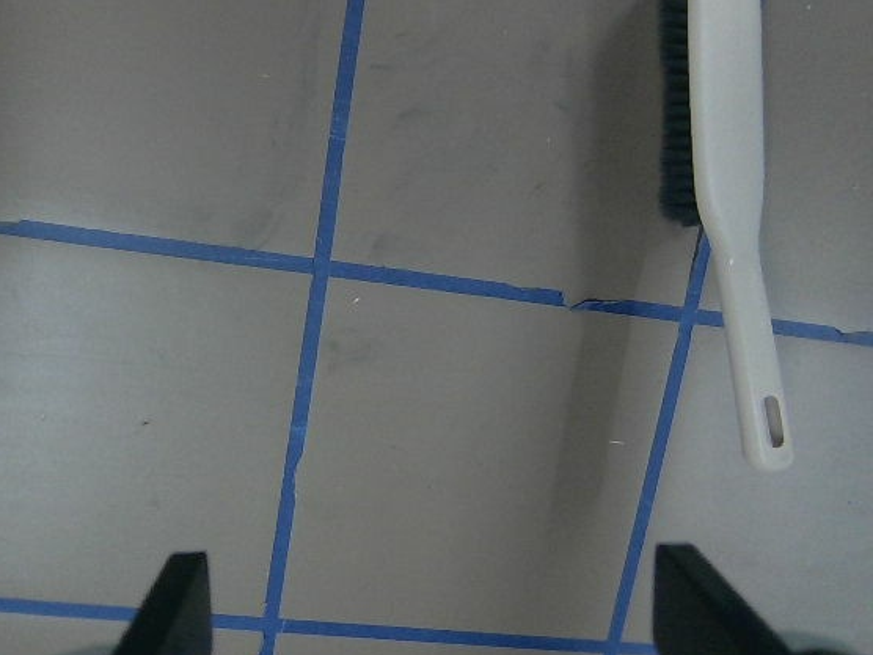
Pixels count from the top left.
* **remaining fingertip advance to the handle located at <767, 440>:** 23 centimeters.
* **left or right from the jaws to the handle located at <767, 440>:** Right.
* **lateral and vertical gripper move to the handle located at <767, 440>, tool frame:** Right: 20 centimeters; down: 4 centimeters.
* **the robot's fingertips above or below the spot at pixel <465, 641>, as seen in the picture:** Above.
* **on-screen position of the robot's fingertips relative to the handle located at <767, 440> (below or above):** Below.
